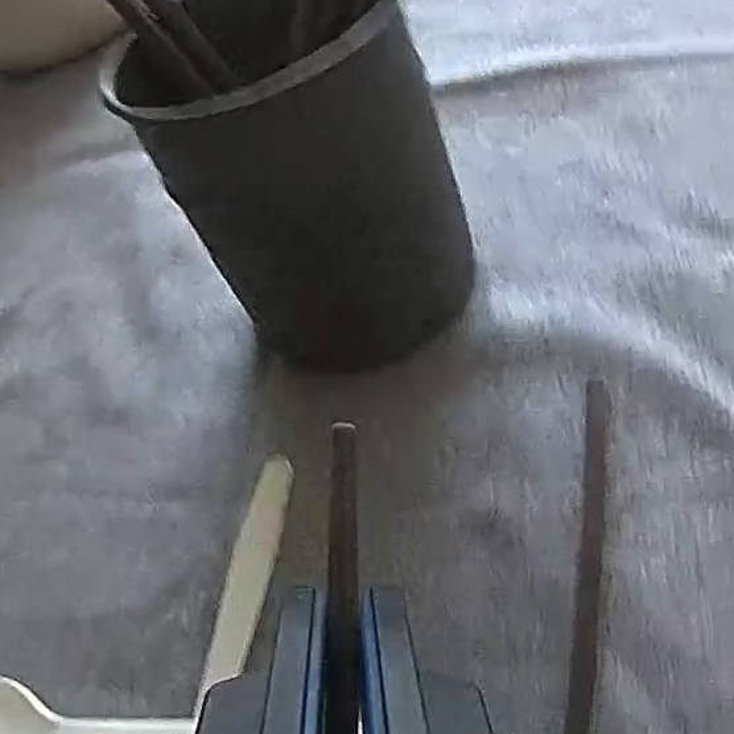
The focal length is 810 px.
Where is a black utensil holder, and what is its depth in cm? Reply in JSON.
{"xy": [313, 182], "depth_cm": 18.6}
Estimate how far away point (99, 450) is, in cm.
26.0
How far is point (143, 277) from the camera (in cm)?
30.3
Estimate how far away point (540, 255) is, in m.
0.247
